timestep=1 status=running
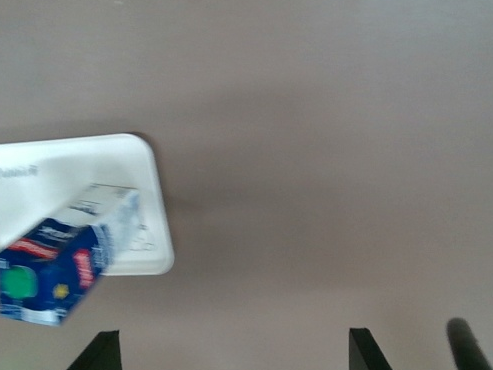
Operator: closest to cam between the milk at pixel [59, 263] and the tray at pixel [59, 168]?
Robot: the milk
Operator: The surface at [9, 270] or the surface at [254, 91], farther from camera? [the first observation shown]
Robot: the surface at [254, 91]
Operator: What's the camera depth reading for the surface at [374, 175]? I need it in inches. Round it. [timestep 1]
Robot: approximately 20 inches
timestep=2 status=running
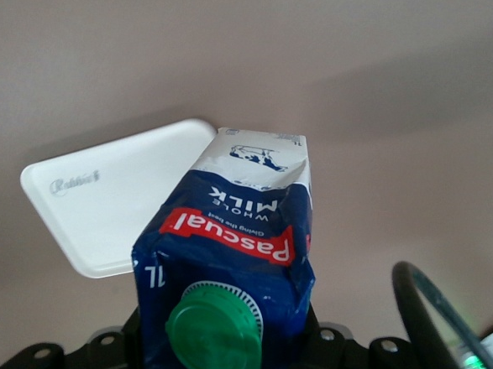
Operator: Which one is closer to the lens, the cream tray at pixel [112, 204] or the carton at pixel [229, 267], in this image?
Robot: the carton
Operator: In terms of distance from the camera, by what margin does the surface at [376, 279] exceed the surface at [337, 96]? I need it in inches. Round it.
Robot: approximately 5 inches
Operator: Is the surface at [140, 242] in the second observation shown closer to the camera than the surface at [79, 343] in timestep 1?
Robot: yes
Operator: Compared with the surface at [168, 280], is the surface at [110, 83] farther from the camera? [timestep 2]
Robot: yes
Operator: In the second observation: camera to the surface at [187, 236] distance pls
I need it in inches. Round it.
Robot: approximately 5 inches
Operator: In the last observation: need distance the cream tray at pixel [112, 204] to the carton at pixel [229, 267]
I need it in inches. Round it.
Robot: approximately 17 inches
